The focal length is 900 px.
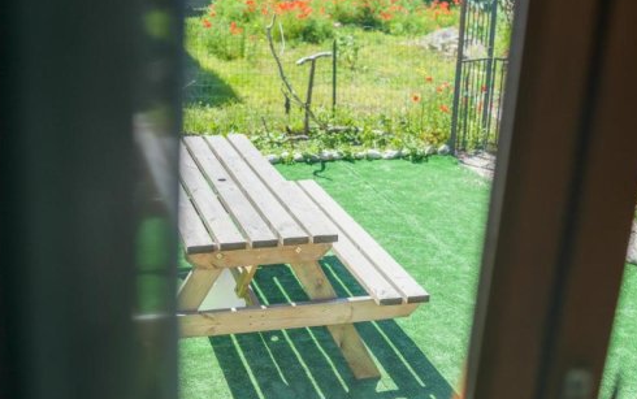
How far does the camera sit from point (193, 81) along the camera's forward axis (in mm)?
517

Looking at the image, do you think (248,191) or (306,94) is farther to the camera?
(306,94)

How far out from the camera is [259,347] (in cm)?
369

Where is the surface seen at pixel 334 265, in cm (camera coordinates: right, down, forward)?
(8, 34, 467)

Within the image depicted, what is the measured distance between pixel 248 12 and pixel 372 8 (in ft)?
3.64

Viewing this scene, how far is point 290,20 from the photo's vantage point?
682 centimetres

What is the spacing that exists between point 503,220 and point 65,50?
14.6 inches

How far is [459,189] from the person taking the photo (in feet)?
18.3

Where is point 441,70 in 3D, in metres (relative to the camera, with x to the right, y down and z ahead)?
(0.99, -1.04, 7.31)

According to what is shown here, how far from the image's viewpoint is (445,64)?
7195mm

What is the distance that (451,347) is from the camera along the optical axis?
373cm

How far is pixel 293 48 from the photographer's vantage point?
718 cm

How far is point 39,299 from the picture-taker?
0.51 m

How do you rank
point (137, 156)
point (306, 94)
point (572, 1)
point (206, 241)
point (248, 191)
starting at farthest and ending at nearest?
point (306, 94), point (248, 191), point (206, 241), point (572, 1), point (137, 156)

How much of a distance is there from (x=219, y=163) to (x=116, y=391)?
3920mm

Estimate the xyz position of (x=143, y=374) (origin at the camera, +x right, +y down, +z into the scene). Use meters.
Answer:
(-0.10, 0.10, 0.53)

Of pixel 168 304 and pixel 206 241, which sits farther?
pixel 206 241

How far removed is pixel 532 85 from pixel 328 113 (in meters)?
6.32

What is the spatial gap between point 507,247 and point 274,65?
6384 millimetres

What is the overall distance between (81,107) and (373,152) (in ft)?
19.4

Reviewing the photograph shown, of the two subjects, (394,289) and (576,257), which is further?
(394,289)

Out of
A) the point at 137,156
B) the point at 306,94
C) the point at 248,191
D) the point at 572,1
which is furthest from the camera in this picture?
the point at 306,94

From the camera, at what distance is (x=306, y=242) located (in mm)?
3422
